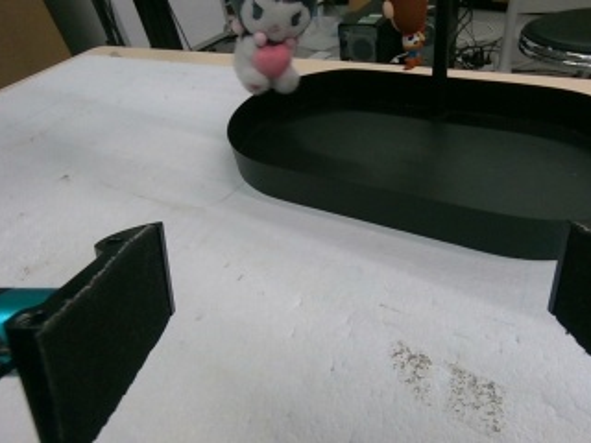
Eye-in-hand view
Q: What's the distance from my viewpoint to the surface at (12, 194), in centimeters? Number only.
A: 35.5
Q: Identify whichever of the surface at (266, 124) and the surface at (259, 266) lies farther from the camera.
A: surface at (266, 124)
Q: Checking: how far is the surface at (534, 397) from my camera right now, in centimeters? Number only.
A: 15.9
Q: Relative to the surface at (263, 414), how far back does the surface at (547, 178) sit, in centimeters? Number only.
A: 7.9
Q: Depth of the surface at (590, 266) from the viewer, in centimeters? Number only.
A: 7.3
